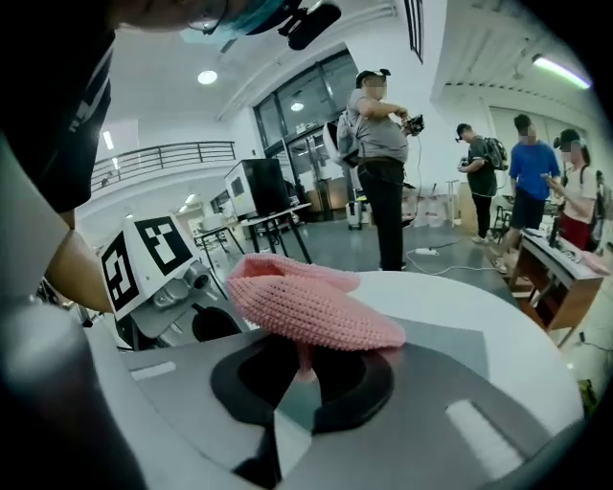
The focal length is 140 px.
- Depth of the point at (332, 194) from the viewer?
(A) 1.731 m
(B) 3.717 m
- (B)
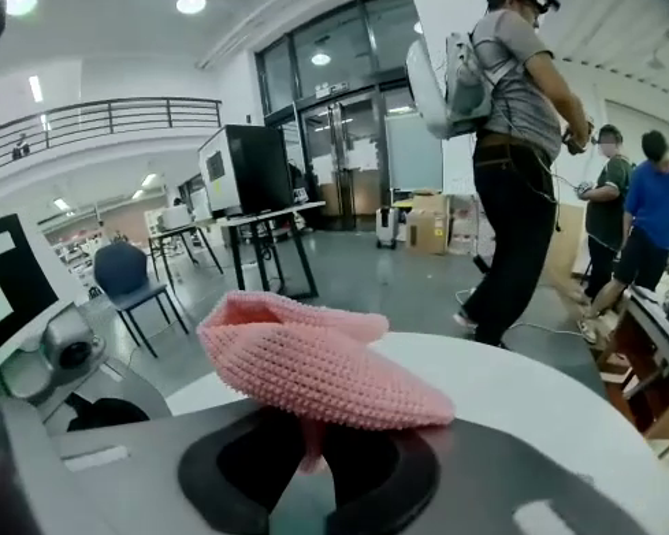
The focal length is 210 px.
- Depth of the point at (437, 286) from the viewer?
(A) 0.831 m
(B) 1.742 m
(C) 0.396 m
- (B)
